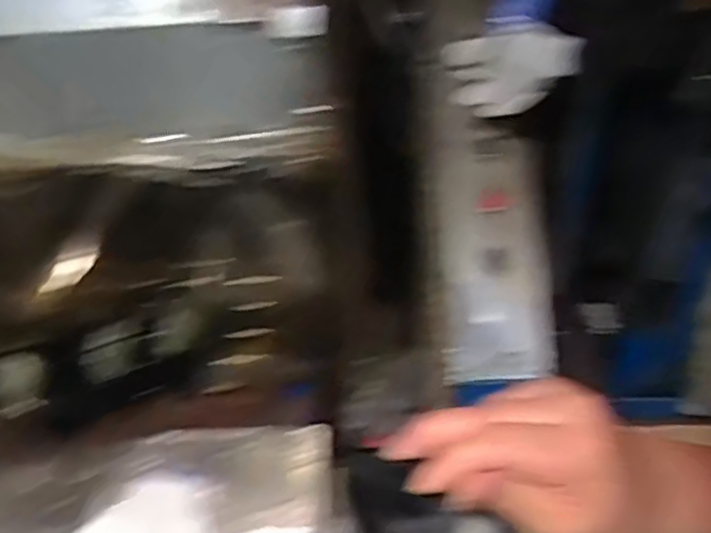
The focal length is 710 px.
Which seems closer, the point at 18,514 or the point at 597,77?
the point at 18,514

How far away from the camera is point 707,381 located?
1.026 metres

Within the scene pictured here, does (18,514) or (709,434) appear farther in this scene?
(709,434)

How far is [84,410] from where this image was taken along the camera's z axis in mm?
940

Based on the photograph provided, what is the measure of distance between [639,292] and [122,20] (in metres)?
0.839

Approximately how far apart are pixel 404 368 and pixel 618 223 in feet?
1.659

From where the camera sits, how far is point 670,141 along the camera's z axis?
114.1 centimetres

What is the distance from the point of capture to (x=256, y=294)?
48.52 inches

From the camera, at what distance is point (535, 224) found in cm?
105.7

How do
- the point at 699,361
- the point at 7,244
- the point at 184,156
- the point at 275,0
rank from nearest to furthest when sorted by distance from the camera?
the point at 275,0
the point at 184,156
the point at 7,244
the point at 699,361

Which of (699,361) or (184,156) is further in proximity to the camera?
(699,361)

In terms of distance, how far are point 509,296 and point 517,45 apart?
1.145 ft

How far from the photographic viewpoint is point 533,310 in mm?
1025

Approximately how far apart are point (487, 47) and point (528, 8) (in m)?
0.156

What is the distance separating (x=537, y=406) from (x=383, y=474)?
0.261 feet

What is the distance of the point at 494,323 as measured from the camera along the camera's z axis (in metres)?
1.052

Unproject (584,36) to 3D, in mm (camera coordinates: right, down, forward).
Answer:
(286, -288, 894)

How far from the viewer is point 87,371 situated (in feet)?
2.905

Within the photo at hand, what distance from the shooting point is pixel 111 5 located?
648 millimetres

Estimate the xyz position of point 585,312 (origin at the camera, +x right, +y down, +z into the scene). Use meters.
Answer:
(0.386, 0.077, 1.198)

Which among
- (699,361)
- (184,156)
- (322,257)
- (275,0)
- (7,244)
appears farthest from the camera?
(322,257)

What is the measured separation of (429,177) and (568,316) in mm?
332

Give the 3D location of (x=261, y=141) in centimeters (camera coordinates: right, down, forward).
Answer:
(-9.6, -12.8, 73.1)
